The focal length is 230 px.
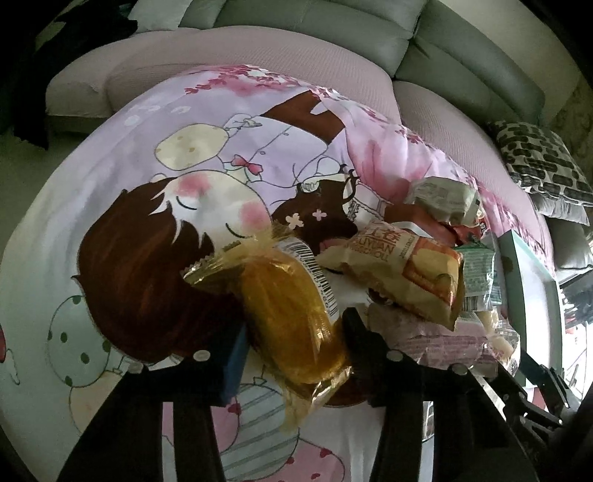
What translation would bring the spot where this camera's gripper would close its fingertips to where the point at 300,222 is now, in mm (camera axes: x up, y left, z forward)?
(60, -4, 41)

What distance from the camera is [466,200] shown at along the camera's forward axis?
0.544 ft

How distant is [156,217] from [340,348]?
0.14 meters

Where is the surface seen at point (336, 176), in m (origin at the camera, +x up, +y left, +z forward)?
(0.072, -0.038, 0.197)

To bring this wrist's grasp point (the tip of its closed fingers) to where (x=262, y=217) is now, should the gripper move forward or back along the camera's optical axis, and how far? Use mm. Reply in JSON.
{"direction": "forward", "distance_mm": 33}

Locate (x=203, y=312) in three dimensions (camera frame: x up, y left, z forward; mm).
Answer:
(-34, 55, 126)

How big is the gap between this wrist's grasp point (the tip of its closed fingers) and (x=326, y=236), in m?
0.07

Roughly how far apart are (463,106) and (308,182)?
3.082ft

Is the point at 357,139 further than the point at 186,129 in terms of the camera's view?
Yes

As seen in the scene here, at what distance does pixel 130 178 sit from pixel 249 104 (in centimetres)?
15.7

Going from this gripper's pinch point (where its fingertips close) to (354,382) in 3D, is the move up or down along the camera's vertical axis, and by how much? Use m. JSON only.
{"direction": "down", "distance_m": 0.049}

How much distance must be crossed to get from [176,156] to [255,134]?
7.6 cm

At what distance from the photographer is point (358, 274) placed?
14.4 cm

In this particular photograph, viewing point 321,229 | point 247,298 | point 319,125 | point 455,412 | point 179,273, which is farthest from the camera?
point 319,125

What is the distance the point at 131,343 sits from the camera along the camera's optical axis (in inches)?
4.01

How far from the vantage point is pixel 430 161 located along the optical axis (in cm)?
26.9

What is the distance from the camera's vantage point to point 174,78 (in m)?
0.22

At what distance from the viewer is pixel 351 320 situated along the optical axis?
103 mm

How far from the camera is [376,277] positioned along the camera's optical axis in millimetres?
135

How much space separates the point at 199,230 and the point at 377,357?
0.13m

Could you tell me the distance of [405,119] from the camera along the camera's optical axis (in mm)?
416

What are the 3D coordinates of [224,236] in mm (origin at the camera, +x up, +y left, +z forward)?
(13, 48, 149)

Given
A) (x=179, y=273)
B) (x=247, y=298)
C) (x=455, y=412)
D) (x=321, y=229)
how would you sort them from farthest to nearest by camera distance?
1. (x=321, y=229)
2. (x=179, y=273)
3. (x=247, y=298)
4. (x=455, y=412)

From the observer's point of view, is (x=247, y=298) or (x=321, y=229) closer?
(x=247, y=298)

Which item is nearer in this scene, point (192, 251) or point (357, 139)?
point (192, 251)

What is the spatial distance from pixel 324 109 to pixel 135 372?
0.31 metres

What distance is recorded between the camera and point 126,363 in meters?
0.10
